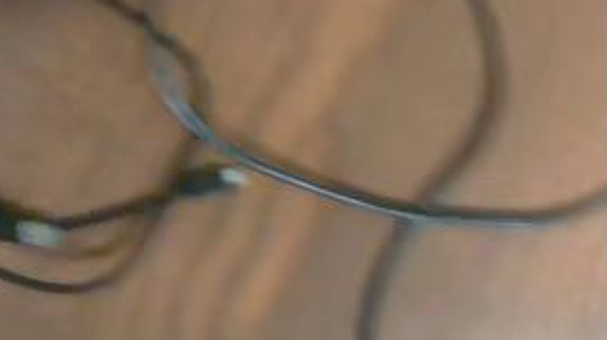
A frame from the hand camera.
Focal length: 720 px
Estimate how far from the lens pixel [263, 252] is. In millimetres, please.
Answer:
~363 millimetres.
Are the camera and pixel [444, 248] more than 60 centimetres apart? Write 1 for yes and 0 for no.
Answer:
0
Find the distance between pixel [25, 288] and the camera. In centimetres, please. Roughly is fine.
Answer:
~36 centimetres.
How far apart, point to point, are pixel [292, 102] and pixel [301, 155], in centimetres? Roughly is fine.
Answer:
~3 centimetres.
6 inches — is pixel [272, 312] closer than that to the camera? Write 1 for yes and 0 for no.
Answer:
0
